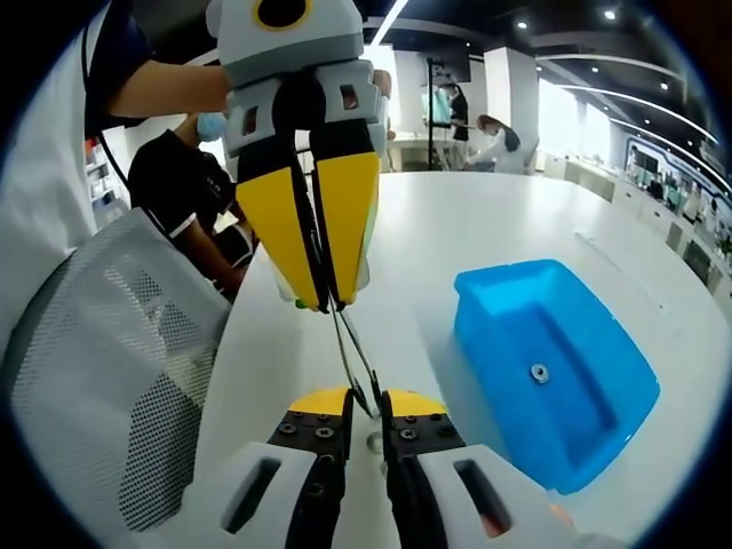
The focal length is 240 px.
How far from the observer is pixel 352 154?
0.073 metres

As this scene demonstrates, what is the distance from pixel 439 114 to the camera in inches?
57.39

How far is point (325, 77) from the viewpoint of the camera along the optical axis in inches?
3.52

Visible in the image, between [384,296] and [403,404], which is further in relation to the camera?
[384,296]

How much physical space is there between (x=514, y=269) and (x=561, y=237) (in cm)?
26.7

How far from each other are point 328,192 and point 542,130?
483.2 centimetres

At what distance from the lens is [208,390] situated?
0.153 m

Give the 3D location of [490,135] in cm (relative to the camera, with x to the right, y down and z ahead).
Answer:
(114.4, -136.2, 177.5)

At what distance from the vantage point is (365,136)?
0.249 feet

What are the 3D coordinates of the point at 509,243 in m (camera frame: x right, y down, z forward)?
(0.206, -0.054, 0.309)

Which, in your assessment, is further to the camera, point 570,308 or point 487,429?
point 570,308

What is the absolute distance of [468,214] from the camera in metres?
0.395

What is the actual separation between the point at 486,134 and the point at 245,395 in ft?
8.300

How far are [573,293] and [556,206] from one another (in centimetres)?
44.8

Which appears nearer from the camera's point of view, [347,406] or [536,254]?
[347,406]

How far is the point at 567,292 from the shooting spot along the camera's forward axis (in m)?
0.165

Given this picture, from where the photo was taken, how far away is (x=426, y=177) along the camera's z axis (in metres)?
0.615
